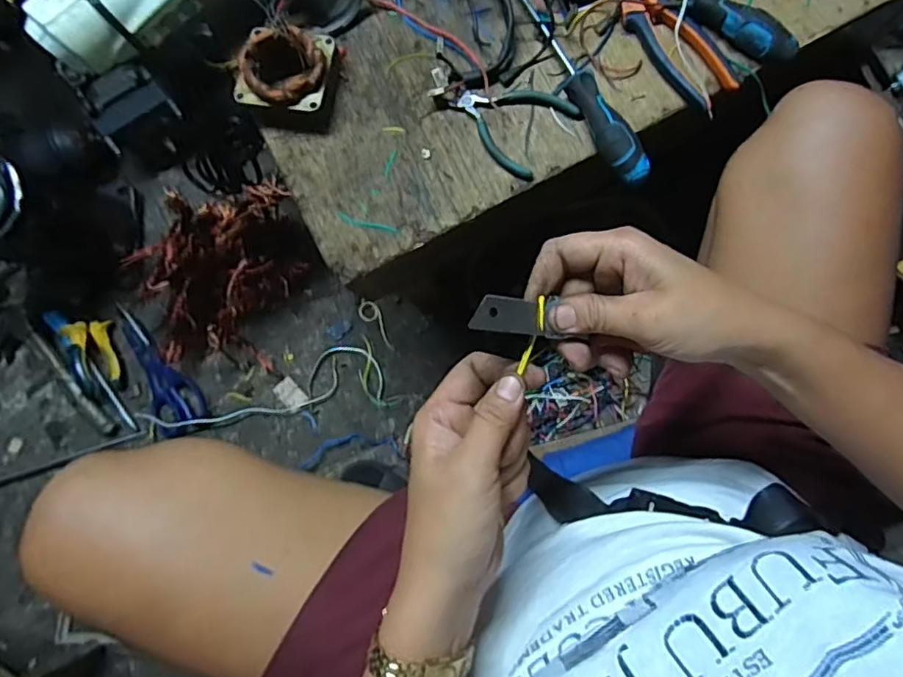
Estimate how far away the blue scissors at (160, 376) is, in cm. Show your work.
Opposite edges: (127, 310), (167, 437)
Physical size parallel to the image plane ≈ 18.1 cm
Apparent size = √((167 - 127)² + (437 - 310)²) = 133 px
Focal length ≈ 590 px
Distance = focal length × physical size / apparent size = 590 × 18.1 / 133 = 80.3 cm
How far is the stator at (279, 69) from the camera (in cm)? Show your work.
Opposite edges: (232, 74), (339, 74)
Physical size parallel to the image plane ≈ 9.6 cm
Apparent size = 339 - 232 = 107 px
Distance = focal length × physical size / apparent size = 590 × 9.6 / 107 = 52.9 cm
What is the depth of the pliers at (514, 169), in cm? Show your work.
Opposite edges: (447, 106), (532, 173)
Physical size parallel to the image plane ≈ 9.9 cm
Apparent size = √((532 - 447)² + (173 - 106)²) = 108 px
Distance = focal length × physical size / apparent size = 590 × 9.9 / 108 = 54.1 cm
